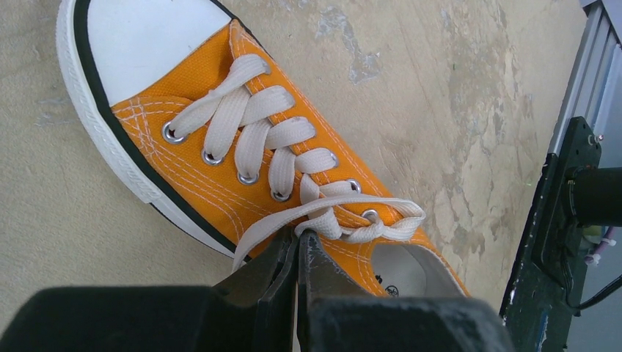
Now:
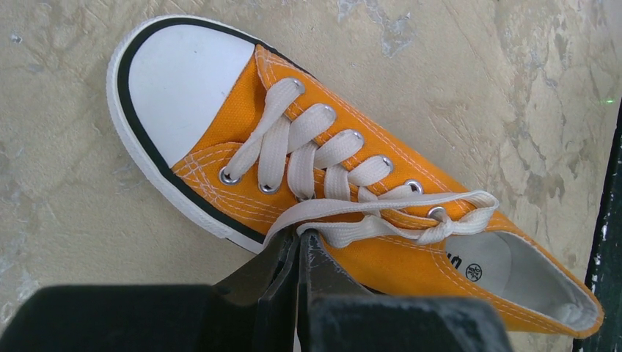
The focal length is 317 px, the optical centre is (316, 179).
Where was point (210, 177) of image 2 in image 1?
[152, 128]
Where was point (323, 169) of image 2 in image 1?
[272, 150]
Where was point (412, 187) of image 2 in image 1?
[352, 185]
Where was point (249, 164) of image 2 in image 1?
[198, 124]
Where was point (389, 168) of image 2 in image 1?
[334, 162]
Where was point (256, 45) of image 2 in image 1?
[233, 19]
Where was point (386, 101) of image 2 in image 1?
[343, 121]
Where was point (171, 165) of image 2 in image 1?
[112, 103]
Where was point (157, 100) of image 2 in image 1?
[117, 30]
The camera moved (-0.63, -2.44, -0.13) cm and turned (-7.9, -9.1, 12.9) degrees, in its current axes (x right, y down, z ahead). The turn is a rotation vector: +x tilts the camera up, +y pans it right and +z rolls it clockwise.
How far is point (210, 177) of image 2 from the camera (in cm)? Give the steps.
Same point in image 1: (152, 128)
Lens distortion: small
Corrected for the turn = (152, 128) rotated by (7.9, 9.1, -12.9) degrees = (197, 119)
Shift in y = 119 - 177 = -58 px
Pixels from centre = 119 - 179 = -60 px
Depth = (focal length * move down - pixels from centre * move ahead) / shift = (317 * (-2.44) - (-60) * (-0.13)) / (-58) = (-773.48 - 7.8) / (-58) = -781.28 / (-58) = 13.5 cm
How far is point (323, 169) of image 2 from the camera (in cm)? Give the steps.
Same point in image 1: (272, 150)
Lens distortion: small
Corrected for the turn = (272, 150) rotated by (7.9, 9.1, -12.9) degrees = (312, 111)
Shift in y = 111 - 169 = -58 px
Pixels from centre = 111 - 179 = -68 px
Depth = (focal length * move down - pixels from centre * move ahead) / shift = (317 * (-2.44) - (-68) * (-0.13)) / (-58) = (-773.48 - 8.84) / (-58) = -782.32 / (-58) = 13.5 cm
